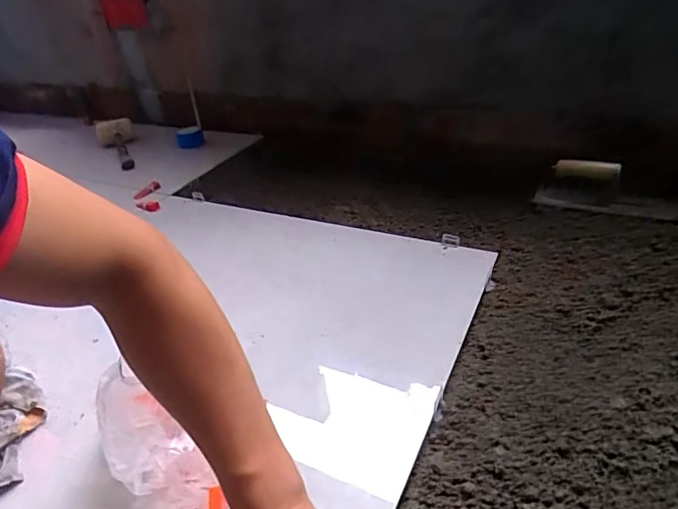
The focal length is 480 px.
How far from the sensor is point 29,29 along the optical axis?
147.2cm

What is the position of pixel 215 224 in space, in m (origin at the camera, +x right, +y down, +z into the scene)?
(-0.273, -0.066, 1.044)

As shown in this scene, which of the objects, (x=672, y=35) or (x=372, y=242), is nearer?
(x=372, y=242)

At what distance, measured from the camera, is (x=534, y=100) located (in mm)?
1155

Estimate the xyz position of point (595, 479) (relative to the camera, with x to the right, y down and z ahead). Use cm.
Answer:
(25.2, 22.0, 47.0)

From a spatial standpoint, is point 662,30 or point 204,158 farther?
point 204,158

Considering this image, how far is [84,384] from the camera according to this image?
2.033 feet

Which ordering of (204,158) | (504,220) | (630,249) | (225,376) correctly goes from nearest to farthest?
(225,376) < (630,249) < (504,220) < (204,158)

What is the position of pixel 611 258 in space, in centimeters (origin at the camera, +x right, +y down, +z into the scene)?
(43.1, 0.6, 76.2)

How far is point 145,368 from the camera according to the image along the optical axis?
0.360 m

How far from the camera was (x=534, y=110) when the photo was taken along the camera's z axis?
1189 mm

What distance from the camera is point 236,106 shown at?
130.9 cm

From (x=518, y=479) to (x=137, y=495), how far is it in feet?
1.256

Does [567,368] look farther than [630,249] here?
No

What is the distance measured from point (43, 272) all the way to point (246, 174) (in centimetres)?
96.4

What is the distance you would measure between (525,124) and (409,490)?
39.18 inches

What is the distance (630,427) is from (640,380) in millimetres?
73

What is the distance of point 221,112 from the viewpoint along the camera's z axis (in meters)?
1.352

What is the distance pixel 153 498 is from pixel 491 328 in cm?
46.0

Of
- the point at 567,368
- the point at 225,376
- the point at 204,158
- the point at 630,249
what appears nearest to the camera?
the point at 225,376

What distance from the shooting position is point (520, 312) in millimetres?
679

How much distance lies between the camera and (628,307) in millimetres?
667

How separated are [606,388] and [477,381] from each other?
5.64 inches
